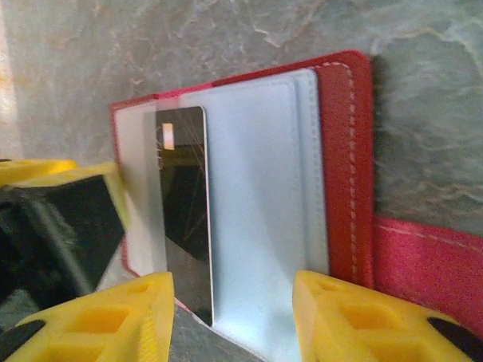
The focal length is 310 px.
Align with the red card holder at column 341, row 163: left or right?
right

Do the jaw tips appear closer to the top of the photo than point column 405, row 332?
yes

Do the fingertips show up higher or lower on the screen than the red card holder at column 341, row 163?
lower

